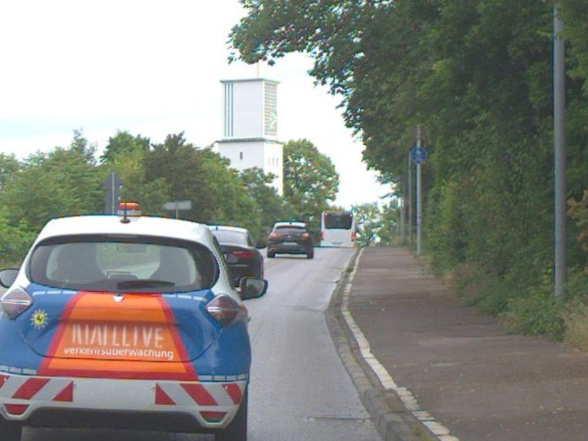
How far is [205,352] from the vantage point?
58.1 feet

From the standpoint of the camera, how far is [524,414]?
70.7 feet

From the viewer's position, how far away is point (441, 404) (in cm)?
2323

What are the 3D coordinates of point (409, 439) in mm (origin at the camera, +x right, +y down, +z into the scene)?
(826, 1557, 20826)

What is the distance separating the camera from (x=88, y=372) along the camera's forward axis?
57.9 ft

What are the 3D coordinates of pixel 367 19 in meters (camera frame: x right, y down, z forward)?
(1.26, -3.42, 50.06)

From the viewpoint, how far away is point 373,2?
56165 millimetres

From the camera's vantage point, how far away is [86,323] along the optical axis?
698 inches

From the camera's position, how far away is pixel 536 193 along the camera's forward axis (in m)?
40.8

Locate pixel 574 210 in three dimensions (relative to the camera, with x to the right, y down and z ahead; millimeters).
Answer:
(3630, -126, 38080)

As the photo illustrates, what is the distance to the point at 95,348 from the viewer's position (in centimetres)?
1774

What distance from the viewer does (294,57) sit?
51.0 metres
